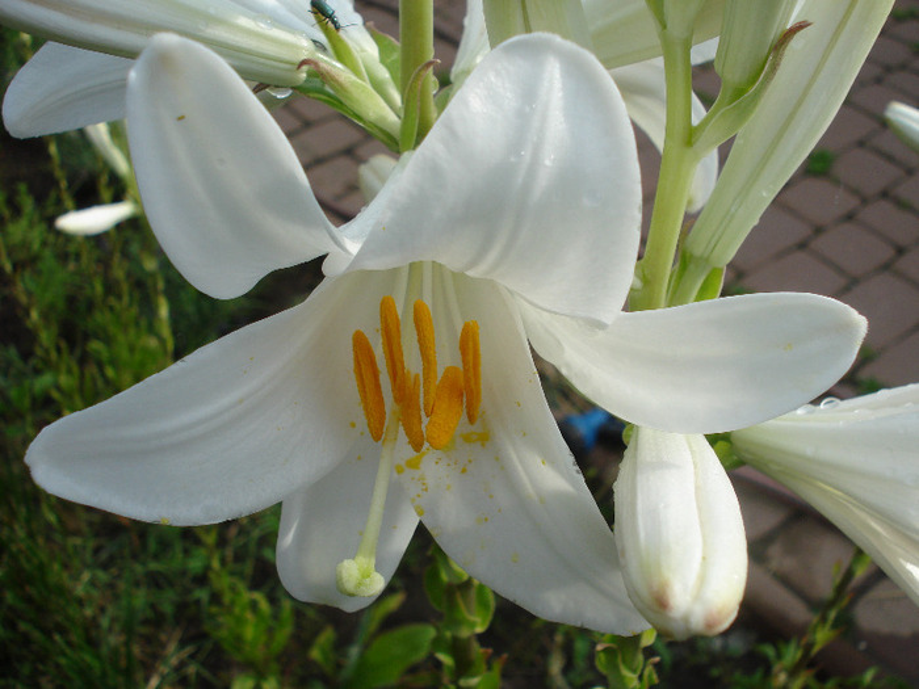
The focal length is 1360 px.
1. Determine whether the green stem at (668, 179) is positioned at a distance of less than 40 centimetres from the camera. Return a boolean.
true
